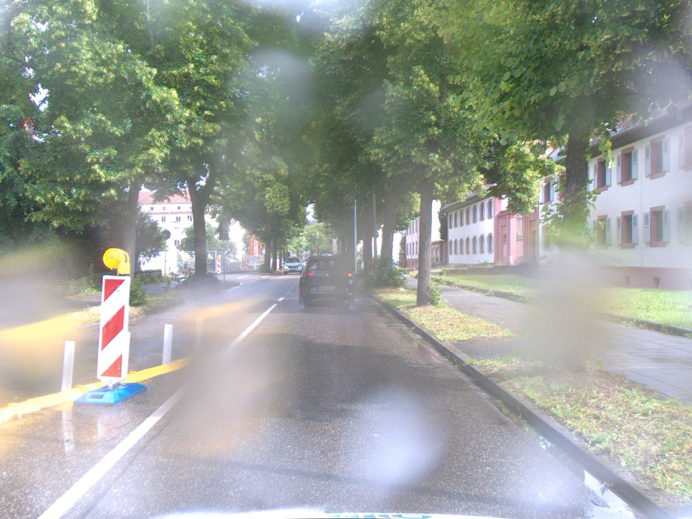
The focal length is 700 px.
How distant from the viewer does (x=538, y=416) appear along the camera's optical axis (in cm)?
676

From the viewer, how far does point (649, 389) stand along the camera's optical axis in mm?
7015

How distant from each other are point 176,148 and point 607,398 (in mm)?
14716

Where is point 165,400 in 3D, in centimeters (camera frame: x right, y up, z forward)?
(-192, -143, 743)

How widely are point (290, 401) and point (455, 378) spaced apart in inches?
98.7

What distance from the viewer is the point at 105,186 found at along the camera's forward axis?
18455mm

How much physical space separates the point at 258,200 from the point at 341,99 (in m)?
42.1

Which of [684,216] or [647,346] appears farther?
[684,216]

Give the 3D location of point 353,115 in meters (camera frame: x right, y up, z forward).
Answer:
(0.28, 5.09, 25.89)

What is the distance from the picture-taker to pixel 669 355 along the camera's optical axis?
963 cm

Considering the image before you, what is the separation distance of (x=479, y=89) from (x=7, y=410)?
6.69 m

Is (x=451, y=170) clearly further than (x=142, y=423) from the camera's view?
Yes

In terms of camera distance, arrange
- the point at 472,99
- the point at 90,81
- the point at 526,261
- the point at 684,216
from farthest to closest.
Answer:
the point at 526,261 → the point at 684,216 → the point at 90,81 → the point at 472,99

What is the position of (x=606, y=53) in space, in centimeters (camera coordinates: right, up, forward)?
(257, 193, 690)

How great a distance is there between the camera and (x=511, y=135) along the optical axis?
845cm

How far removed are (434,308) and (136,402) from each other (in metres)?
11.5

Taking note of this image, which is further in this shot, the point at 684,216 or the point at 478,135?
the point at 684,216

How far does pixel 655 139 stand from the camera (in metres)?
32.1

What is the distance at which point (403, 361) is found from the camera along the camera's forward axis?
10.1 meters

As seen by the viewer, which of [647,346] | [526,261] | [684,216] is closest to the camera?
[647,346]

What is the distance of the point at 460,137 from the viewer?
60.3 feet

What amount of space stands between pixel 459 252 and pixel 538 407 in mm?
71618

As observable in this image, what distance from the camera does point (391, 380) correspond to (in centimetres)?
854
